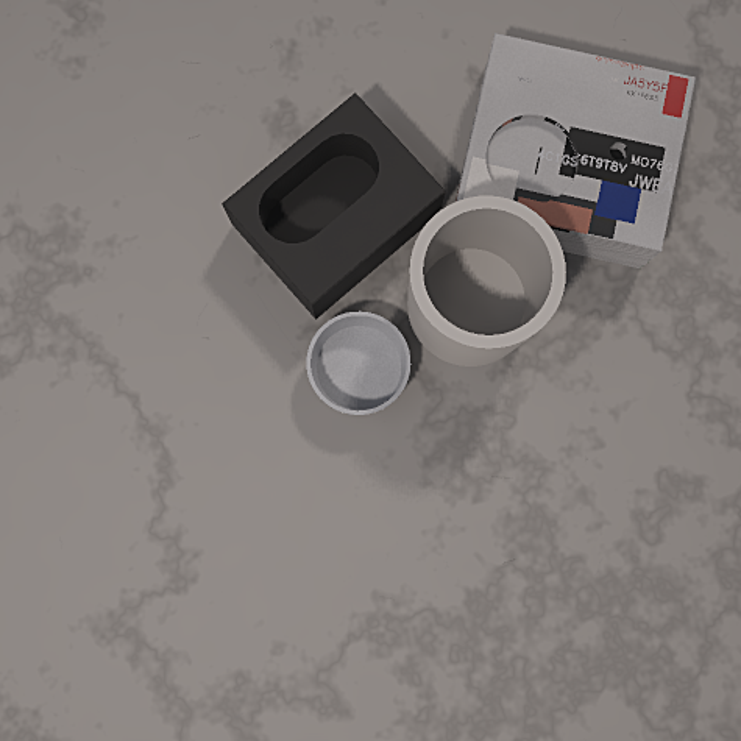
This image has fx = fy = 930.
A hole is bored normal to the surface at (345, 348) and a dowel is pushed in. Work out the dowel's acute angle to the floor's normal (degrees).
0

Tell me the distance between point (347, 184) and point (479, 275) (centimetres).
5.9

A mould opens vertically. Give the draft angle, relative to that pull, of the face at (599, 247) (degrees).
0

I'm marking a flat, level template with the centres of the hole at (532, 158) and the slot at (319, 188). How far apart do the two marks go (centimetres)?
7.4

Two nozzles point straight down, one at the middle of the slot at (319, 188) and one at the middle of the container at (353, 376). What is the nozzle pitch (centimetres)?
6.0

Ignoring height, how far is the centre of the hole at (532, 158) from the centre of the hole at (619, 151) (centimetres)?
3.0

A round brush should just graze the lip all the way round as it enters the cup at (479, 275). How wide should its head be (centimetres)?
4.0

